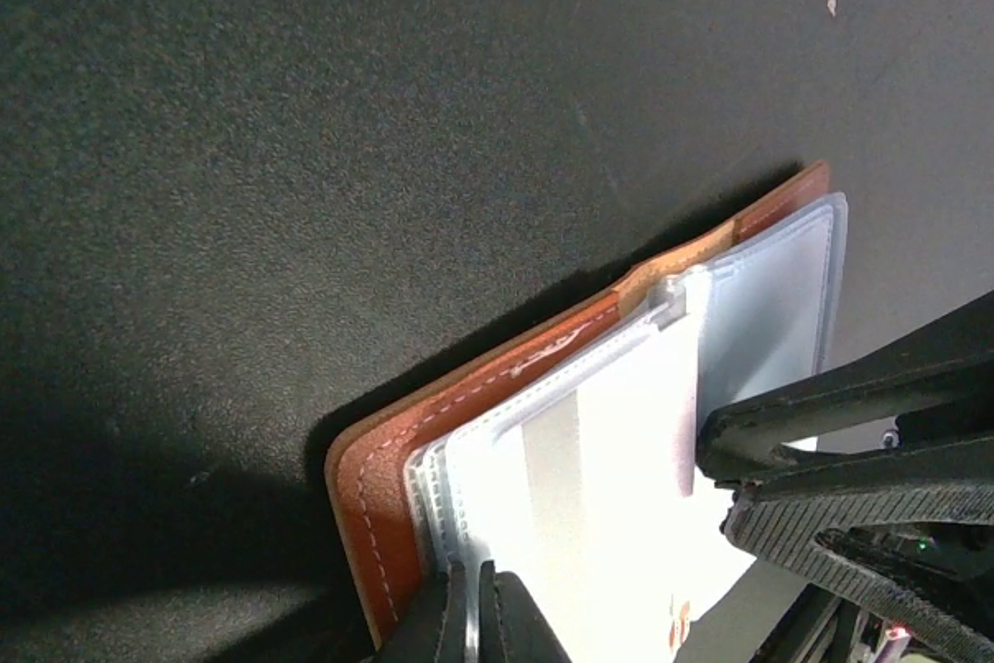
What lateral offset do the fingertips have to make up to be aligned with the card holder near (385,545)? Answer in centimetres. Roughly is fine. 1 cm to the left
